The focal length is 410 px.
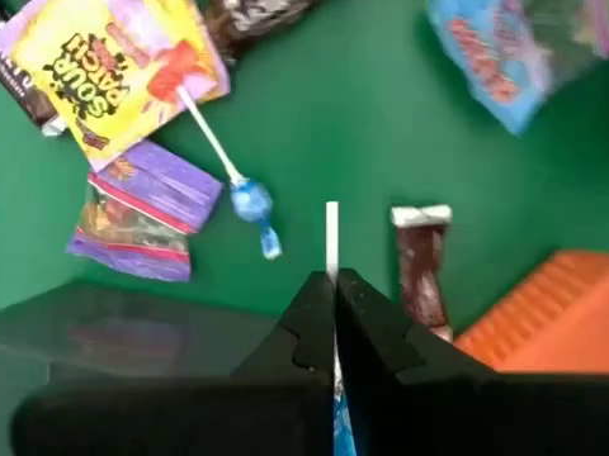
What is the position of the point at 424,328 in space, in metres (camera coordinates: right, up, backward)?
(0.021, -0.018, -0.074)

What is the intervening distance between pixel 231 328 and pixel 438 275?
0.113 metres

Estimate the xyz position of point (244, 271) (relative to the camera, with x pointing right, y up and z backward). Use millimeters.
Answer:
(-34, -25, -234)

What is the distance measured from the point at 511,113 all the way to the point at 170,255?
18.3 centimetres

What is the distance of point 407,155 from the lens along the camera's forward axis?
0.214 meters

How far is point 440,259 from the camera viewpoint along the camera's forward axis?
0.718ft

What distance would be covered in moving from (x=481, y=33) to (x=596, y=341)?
0.173 meters

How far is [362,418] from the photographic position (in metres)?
0.079

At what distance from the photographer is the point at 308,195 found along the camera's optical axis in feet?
0.728

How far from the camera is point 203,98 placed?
0.657ft

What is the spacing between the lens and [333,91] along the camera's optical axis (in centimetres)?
20.9

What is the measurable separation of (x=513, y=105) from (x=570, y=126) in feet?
0.125

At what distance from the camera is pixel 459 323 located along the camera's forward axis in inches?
9.20

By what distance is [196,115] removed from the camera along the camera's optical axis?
0.655 feet

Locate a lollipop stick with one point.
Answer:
(331, 241)

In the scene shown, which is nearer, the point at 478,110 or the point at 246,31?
the point at 246,31

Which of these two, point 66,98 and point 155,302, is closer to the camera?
point 66,98

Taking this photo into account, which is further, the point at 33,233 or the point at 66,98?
the point at 33,233
